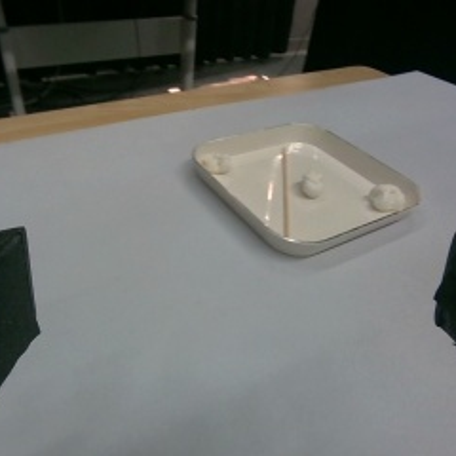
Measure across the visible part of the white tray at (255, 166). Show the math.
True size ~ 15.6 cm
Opposite edges: (217, 138), (372, 231)
Size in the image = sqrt((372 - 217)**2 + (231 - 138)**2) = 181 px
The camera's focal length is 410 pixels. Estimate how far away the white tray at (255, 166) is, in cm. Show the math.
Depth = focal length * true size / size in the image = 410 * 15.6 / 181 = 35.3 cm
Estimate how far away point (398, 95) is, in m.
0.542
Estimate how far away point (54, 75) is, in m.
1.965
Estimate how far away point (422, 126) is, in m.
0.473
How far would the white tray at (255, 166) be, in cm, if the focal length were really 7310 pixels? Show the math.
Depth = focal length * true size / size in the image = 7310 * 15.6 / 181 = 630.0 cm
